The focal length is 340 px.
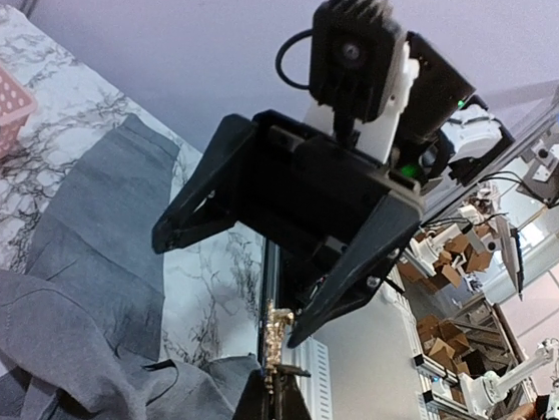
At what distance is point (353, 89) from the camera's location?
0.14m

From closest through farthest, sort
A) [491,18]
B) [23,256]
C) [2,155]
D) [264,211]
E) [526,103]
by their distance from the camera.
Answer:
1. [264,211]
2. [23,256]
3. [2,155]
4. [491,18]
5. [526,103]

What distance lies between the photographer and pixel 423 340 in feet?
8.79

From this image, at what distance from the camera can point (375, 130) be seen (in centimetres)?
18.6

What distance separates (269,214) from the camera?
7.86 inches

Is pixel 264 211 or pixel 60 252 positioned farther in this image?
pixel 60 252

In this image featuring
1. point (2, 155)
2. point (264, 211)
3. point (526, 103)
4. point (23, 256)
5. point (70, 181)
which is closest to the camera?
point (264, 211)

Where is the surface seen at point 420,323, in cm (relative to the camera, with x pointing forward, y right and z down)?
(294.4, 134.0, 107.3)

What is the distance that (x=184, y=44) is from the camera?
0.58 metres

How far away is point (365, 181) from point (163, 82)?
0.59 m

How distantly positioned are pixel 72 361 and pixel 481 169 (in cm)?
52.9

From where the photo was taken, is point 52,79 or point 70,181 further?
point 52,79

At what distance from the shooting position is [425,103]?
0.20m

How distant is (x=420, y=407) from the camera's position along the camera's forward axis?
656 millimetres

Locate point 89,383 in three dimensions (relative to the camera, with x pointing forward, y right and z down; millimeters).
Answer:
(139, -96, 88)

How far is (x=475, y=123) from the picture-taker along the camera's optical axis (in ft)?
1.21

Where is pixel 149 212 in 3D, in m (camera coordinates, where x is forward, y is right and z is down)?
(0.440, -0.176, 0.003)

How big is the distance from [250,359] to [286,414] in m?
0.35

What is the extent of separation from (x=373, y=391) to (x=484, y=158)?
0.46m

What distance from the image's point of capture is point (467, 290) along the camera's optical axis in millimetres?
3809

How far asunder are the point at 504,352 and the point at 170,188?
335.3 cm

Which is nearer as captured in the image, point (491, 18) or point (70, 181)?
point (70, 181)

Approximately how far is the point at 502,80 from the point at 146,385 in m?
0.80
